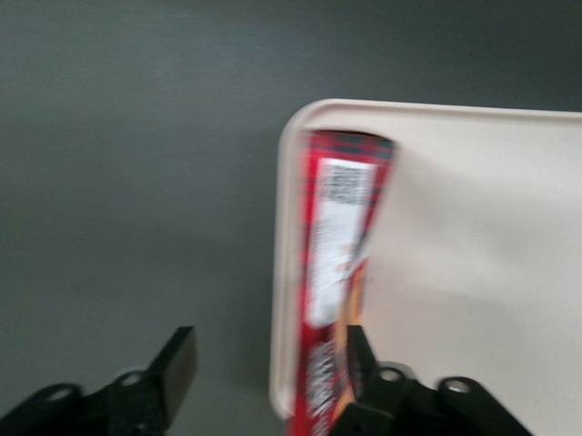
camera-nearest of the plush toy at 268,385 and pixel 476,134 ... Not in the image
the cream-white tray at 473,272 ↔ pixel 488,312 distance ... 34 mm
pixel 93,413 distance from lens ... 102 mm
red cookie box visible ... Yes
